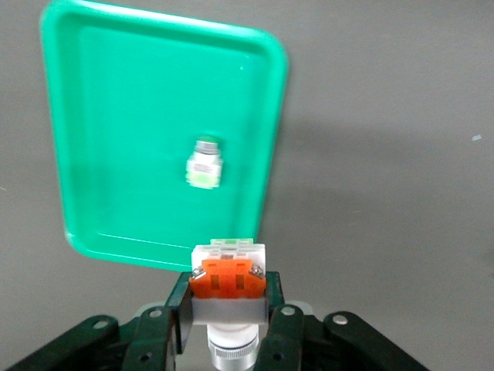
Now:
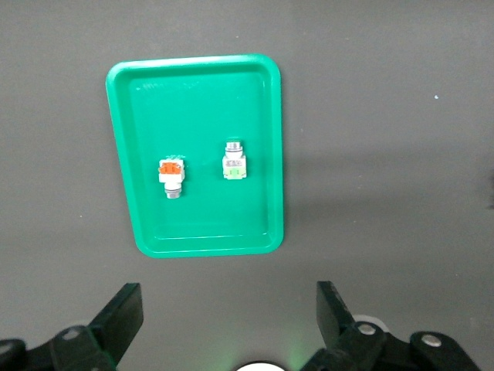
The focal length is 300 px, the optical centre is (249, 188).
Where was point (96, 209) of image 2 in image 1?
[23, 185]
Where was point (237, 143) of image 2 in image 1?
[212, 144]
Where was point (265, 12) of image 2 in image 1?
out of view
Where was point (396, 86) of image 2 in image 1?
[431, 114]
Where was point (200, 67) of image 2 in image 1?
[180, 30]
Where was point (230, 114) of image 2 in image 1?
[211, 103]
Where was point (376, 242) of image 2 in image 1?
[356, 287]
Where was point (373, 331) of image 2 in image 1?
on the gripper
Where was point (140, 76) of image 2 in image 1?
[96, 24]
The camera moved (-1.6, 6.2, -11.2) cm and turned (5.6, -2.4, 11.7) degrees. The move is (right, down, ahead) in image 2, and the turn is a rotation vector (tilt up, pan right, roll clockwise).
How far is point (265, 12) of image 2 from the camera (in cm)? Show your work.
In image 1: out of view, so can't triangulate
Depth by eye ≈ 44.2 cm
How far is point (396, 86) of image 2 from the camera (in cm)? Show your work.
In image 1: (431, 114)
Lens distortion: small
With the camera's turn undone = (431, 114) rotated by (-5.6, 2.4, -11.7) degrees = (428, 106)
Parallax in x = 428 - 396 = 32 px
Pixels from centre = 428 - 249 = 179 px
Depth = (focal length · move right - pixels from centre · move ahead) / parallax = (300 · (-1.6) - 179 · (-11.2)) / 32 = (-480 - (-2004.8)) / 32 = 1524.8 / 32 = 47.6 cm
